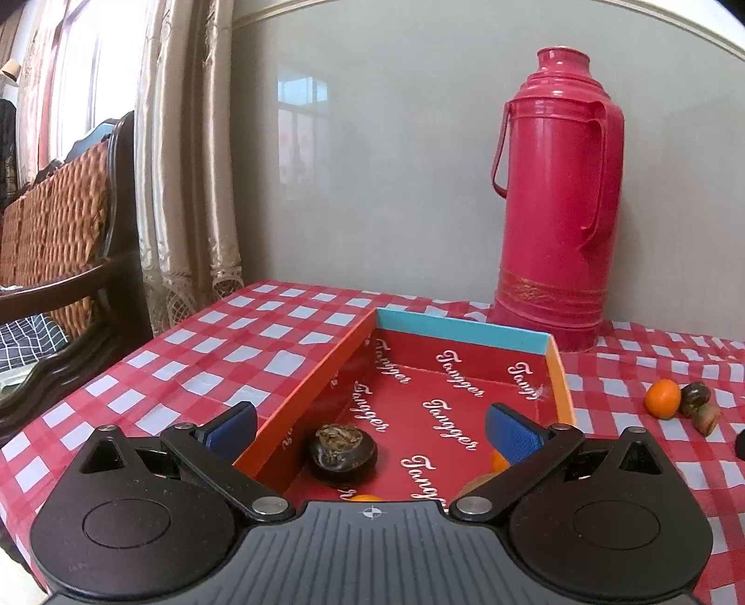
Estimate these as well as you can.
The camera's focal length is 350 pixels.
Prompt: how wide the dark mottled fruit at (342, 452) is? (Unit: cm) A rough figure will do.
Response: Around 4 cm, I'd say.

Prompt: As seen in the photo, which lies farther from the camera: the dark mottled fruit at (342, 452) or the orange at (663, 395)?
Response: The more distant is the orange.

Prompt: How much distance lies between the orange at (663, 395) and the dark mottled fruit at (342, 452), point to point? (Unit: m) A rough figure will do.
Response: Close to 0.30 m.

